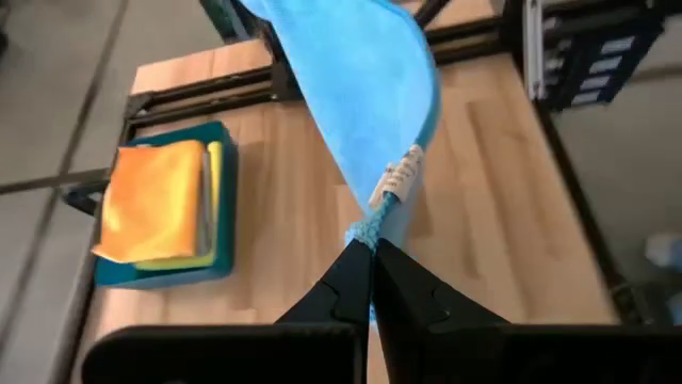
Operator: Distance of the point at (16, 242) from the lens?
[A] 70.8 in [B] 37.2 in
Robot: [A]
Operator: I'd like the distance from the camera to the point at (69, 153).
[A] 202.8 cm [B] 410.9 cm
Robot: [A]
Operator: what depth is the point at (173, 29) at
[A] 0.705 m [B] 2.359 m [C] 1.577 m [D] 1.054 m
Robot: [B]
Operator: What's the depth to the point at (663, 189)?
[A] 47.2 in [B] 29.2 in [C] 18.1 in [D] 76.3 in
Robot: [A]
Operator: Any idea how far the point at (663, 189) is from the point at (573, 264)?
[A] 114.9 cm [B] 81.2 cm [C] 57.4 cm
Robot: [A]
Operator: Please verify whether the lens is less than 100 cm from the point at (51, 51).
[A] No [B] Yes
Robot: [A]
